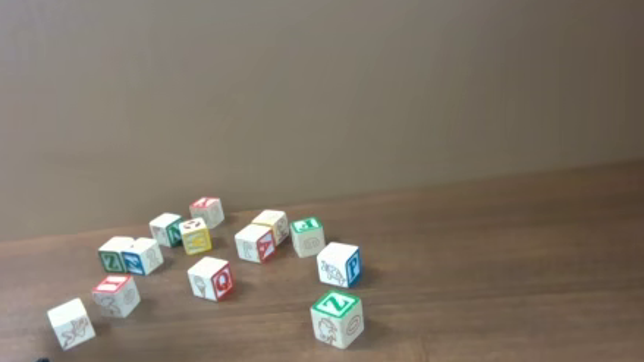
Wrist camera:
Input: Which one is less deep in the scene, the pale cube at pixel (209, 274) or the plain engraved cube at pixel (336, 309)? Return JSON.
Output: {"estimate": "plain engraved cube"}
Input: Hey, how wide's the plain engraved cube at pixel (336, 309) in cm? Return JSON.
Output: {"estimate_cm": 4.1}
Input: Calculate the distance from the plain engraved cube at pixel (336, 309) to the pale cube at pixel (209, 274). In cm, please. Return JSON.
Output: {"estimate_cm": 14.2}
